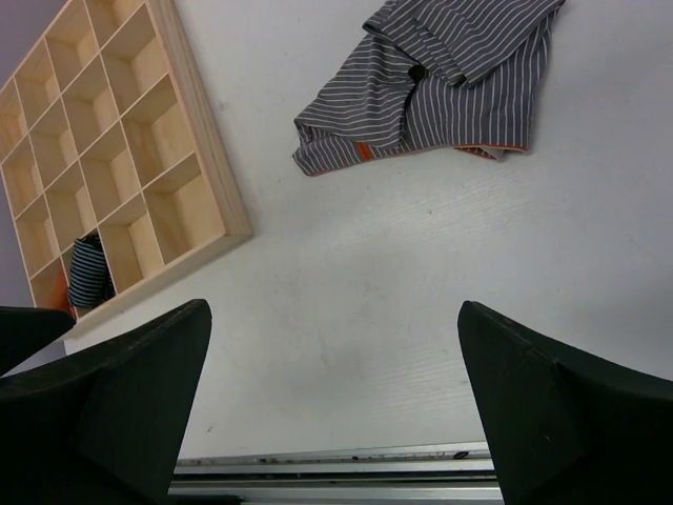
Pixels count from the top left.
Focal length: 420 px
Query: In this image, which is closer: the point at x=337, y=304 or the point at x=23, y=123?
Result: point at x=337, y=304
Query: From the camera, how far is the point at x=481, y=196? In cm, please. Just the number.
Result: 38.0
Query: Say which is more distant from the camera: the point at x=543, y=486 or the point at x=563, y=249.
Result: point at x=563, y=249
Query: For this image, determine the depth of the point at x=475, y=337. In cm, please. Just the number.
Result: 13.3
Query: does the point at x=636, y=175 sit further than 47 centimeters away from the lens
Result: No
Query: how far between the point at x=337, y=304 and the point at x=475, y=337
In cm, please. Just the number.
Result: 32.9
